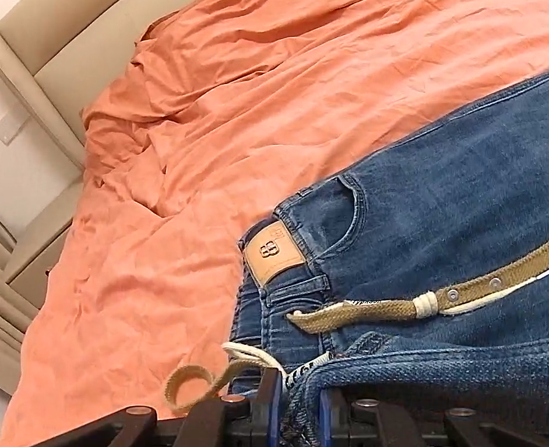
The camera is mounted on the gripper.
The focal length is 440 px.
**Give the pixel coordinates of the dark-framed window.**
I can't find the dark-framed window in this picture.

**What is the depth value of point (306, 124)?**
23.4 inches

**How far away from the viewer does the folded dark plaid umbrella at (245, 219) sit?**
No folded dark plaid umbrella in view, so I can't say.

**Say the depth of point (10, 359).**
46.5 inches

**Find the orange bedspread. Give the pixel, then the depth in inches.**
(302, 62), 30.3 inches

